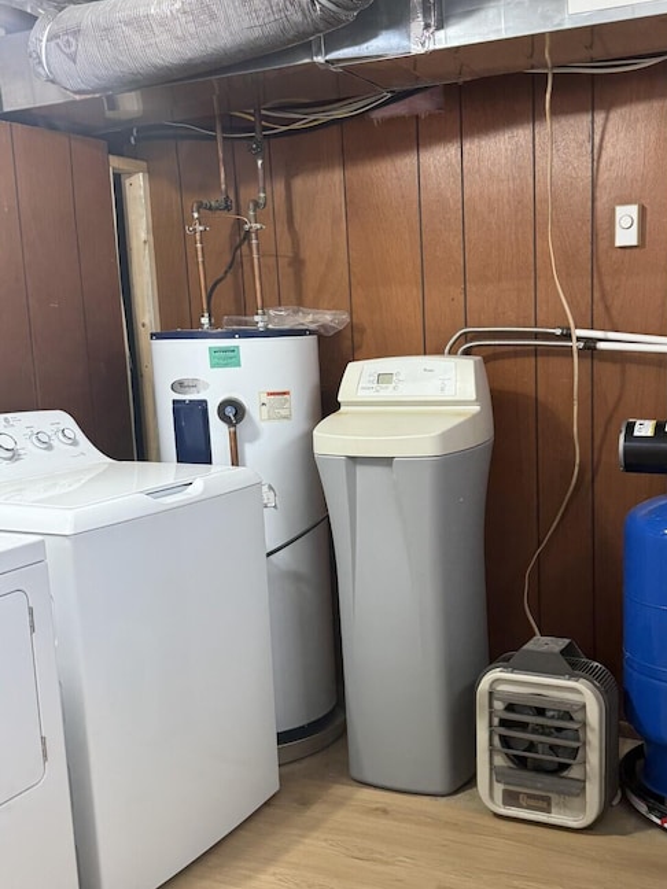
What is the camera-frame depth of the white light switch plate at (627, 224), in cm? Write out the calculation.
Opposite edges: (628, 204), (627, 249)
Physical size across the line of sight ~ 12.2 cm
Size in the image = sqrt((628 - 627)**2 + (249 - 204)**2) = 45 px
Focal length ~ 920 px
Distance from the camera = focal length * physical size / size in the image = 920 * 12.2 / 45 = 249.4 cm
